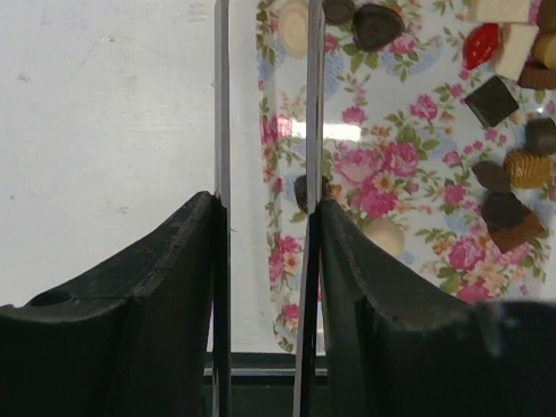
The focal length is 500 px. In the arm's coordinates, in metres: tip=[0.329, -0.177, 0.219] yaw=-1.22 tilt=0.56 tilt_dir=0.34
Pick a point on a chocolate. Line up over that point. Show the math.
Chocolate: at (491, 102)
Where the gripper would land: (280, 81)
Gap right in the image: about 0.142 m
Gap up in the image: about -0.010 m
Image right, in the arm's axes = (cos(yaw), sin(yaw)) = (cos(-1.22), sin(-1.22)) = (0.344, -0.939)
Image up, in the arm's axes = (-sin(yaw), cos(yaw)) = (0.939, 0.344)
Move = gap right * image right + gap up * image up = 0.142 * (0.344, -0.939) + (-0.010) * (0.939, 0.344) = (0.039, -0.137) m
Target = tip + move = (0.329, -0.177) + (0.039, -0.137) = (0.368, -0.314) m
Distance to move = sqrt(0.039^2 + (-0.137)^2) = 0.142 m
Lined up to begin with (within 0.02 m)? 0.142 >= 0.02, so no
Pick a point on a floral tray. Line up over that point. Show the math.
Floral tray: at (407, 138)
Where the gripper would land: (280, 81)
Gap right in the image: about 0.092 m
Gap up in the image: about -0.041 m
Image right, in the arm's axes = (cos(yaw), sin(yaw)) = (cos(-1.22), sin(-1.22)) = (0.344, -0.939)
Image up, in the arm's axes = (-sin(yaw), cos(yaw)) = (0.939, 0.344)
Move = gap right * image right + gap up * image up = 0.092 * (0.344, -0.939) + (-0.041) * (0.939, 0.344) = (-0.007, -0.100) m
Target = tip + move = (0.329, -0.177) + (-0.007, -0.100) = (0.322, -0.277) m
Distance to move = sqrt((-0.007)^2 + (-0.100)^2) = 0.100 m
Lined up to begin with (within 0.02 m)? 0.100 >= 0.02, so no
